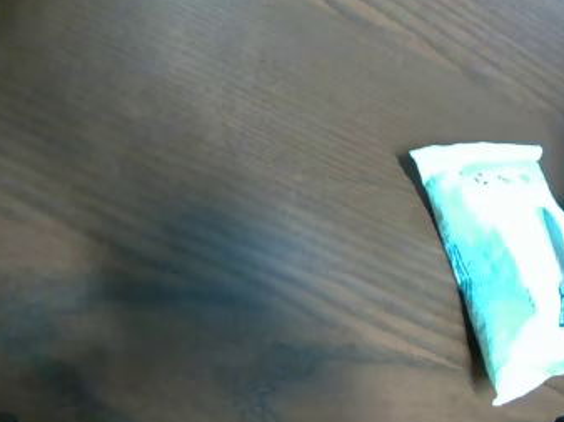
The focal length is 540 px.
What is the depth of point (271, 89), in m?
0.258
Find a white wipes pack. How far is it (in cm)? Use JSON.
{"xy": [511, 242], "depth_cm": 23.9}
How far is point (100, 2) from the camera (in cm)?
23.7
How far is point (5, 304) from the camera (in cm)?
18.2
